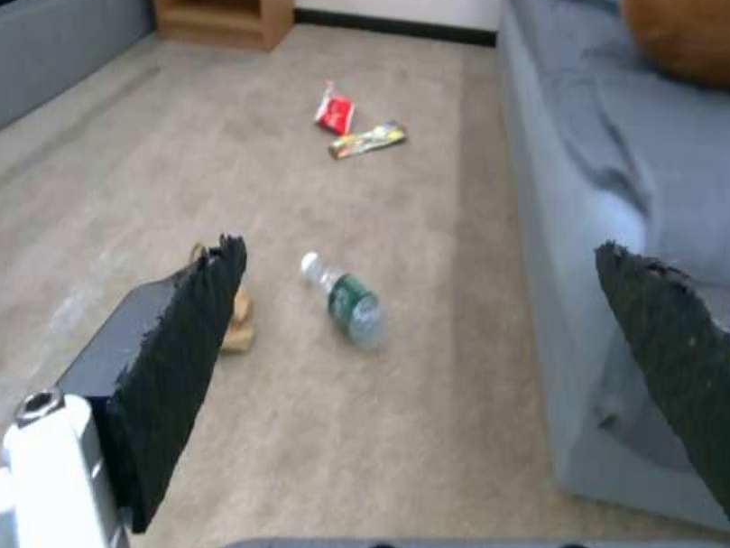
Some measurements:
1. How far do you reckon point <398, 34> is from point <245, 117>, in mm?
832 mm.
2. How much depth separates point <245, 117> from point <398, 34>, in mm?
554 mm.
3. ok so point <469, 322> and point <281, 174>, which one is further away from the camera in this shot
Point <281, 174>.
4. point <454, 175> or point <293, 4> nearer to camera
Point <454, 175>.
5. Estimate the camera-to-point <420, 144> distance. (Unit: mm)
1159 mm.
